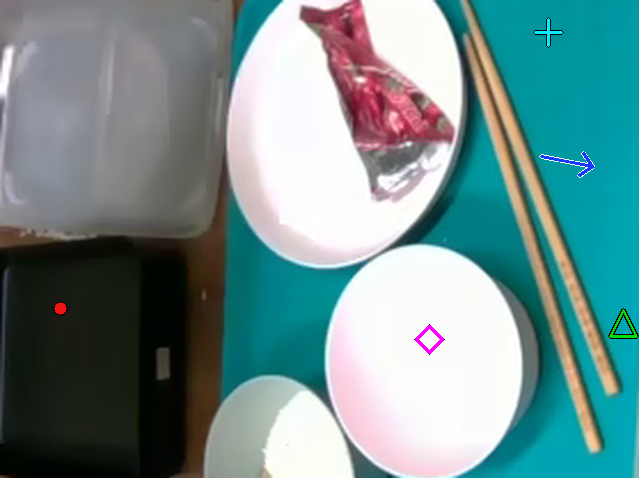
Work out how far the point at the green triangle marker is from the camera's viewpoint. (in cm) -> 34.9 cm
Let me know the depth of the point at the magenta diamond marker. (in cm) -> 41.0 cm
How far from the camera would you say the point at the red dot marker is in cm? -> 68.0 cm
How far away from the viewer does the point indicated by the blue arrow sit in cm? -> 36.9 cm
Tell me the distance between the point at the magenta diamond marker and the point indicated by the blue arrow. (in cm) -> 13.0 cm
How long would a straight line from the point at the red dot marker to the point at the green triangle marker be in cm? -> 49.4 cm
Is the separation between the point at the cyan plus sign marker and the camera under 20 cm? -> no
